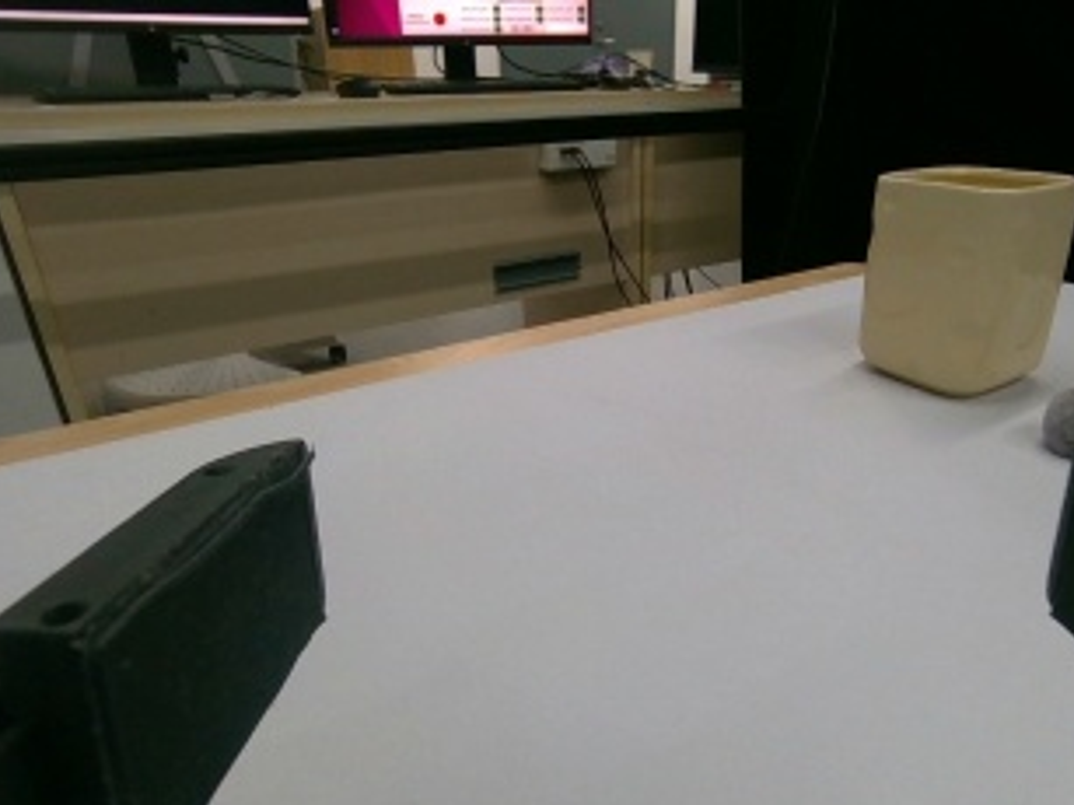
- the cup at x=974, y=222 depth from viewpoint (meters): 0.367
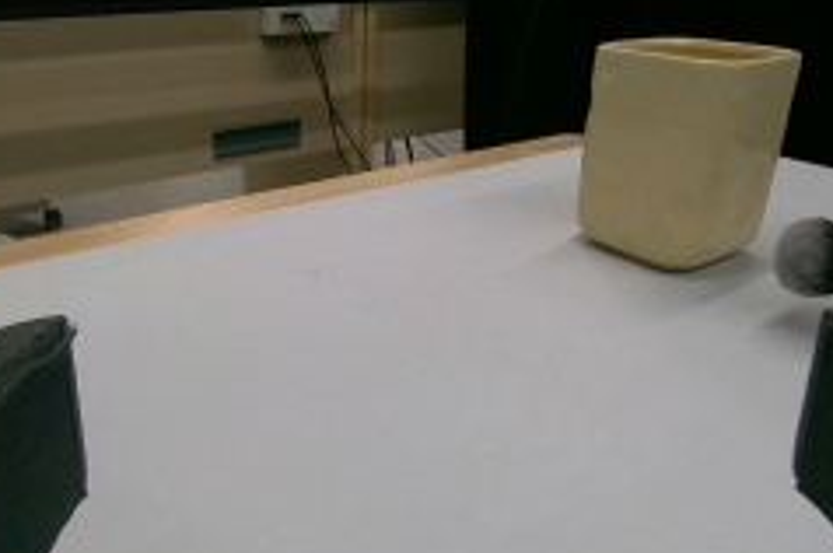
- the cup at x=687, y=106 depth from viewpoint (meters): 0.364
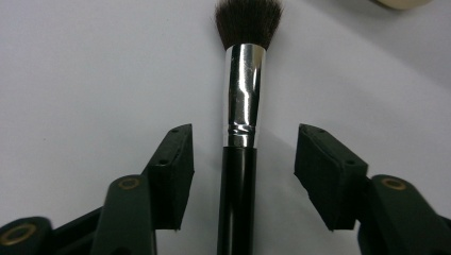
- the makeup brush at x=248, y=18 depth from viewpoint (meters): 0.111
